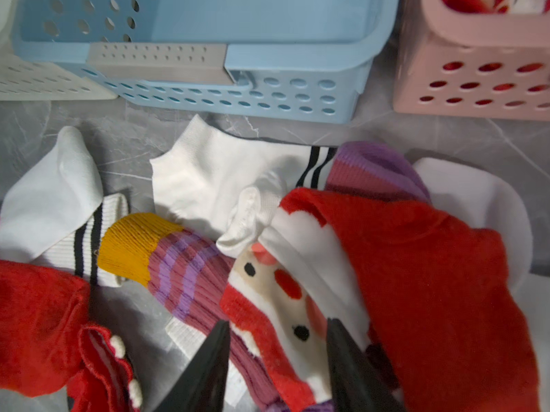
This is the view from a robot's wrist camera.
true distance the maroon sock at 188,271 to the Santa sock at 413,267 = 128 mm
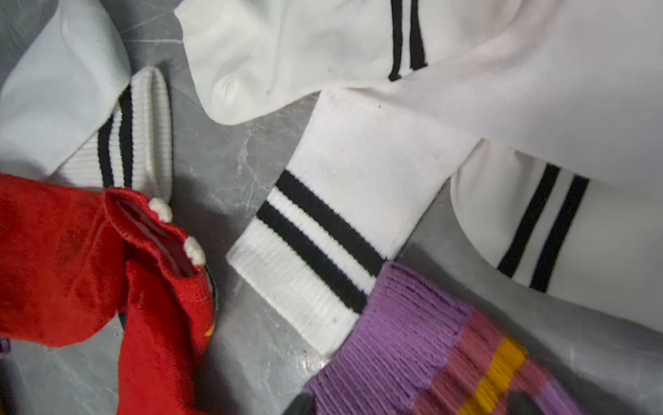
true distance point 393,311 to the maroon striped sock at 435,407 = 38 mm
